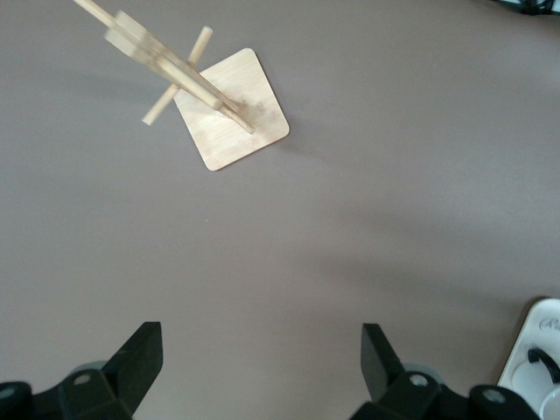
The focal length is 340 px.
range to pixel (339, 125)	0.583 metres
more remote of pixel (71, 38) and pixel (79, 406)	Pixel (71, 38)
measured distance pixel (59, 283) to pixel (409, 97)	0.741 metres
range pixel (339, 125) to pixel (79, 406)	0.553 metres
pixel (519, 319) distance from lens	0.593 metres
pixel (50, 291) distance from lens	0.669 metres
closer to viewer pixel (59, 283) vs pixel (409, 97)	Pixel (409, 97)
